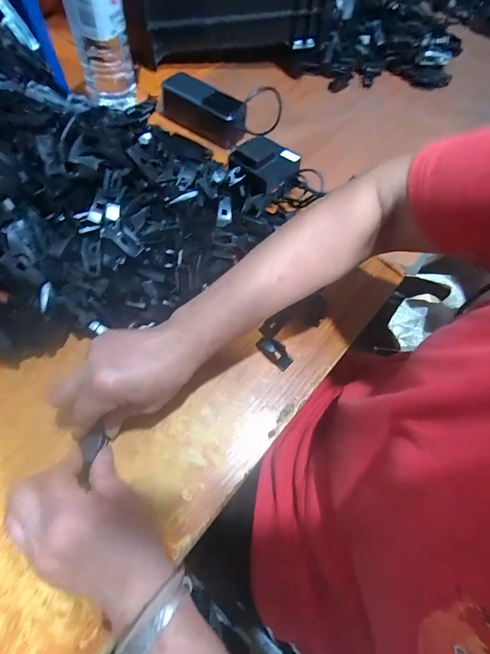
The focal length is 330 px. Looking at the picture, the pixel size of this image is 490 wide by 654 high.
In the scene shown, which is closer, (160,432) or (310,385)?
(160,432)

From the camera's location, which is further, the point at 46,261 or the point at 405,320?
the point at 405,320

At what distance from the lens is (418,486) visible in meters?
0.225

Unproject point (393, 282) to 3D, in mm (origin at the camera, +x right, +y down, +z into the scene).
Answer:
(196, -58, 441)

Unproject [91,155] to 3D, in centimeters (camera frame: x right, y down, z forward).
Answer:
(-16.3, -18.1, 35.5)

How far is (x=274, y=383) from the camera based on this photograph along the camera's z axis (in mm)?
364

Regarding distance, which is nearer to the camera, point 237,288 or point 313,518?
point 237,288

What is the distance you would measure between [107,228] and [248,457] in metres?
0.277

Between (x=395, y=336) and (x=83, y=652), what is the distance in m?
0.538

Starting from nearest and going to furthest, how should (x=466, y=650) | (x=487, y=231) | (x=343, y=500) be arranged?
(x=466, y=650) → (x=487, y=231) → (x=343, y=500)

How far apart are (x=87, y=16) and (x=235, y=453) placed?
569mm

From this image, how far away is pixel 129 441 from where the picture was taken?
0.322m

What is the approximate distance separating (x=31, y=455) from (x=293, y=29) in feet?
2.493

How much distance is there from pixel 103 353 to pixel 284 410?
187 mm

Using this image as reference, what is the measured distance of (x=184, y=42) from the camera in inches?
24.15

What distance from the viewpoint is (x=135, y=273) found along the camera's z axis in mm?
369

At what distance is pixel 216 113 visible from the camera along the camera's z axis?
1.614ft

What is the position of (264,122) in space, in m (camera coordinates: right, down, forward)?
(0.036, -0.369, 0.604)

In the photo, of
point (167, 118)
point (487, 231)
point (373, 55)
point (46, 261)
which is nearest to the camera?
point (487, 231)

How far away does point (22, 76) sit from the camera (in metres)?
0.374

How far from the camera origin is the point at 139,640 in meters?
0.217

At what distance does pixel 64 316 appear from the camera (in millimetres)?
350
